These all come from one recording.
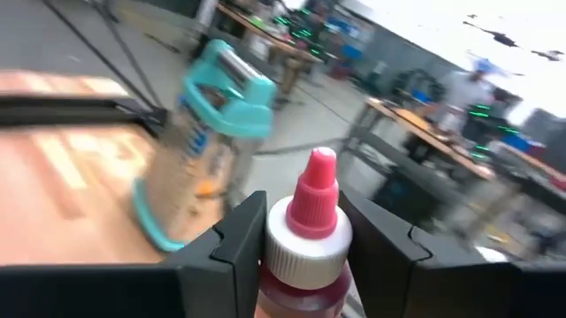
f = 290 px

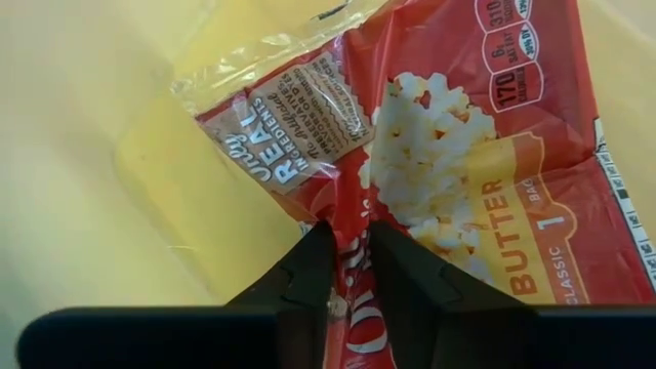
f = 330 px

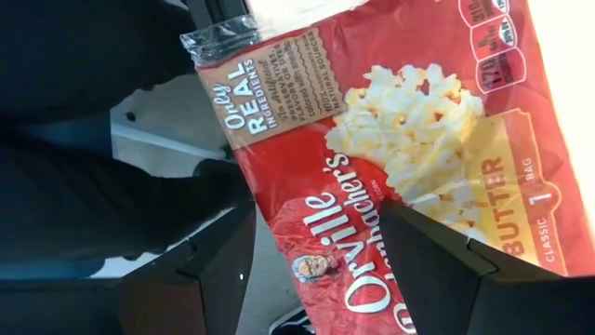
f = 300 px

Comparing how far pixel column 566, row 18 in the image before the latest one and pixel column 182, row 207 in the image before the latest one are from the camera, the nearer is pixel column 566, row 18 in the image before the latest one.
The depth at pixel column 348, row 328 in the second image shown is 0.09 metres.
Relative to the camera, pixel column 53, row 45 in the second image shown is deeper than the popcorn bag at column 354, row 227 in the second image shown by 0.06 metres.
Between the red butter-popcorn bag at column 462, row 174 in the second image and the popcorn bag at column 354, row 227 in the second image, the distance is 0.03 metres.
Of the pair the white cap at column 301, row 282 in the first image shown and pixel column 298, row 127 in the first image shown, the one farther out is pixel column 298, row 127 in the first image shown.
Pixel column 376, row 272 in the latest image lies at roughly 0.11 metres from the camera.
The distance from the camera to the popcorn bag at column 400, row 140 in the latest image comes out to 0.10 metres.
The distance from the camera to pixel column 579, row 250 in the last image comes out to 0.10 metres.
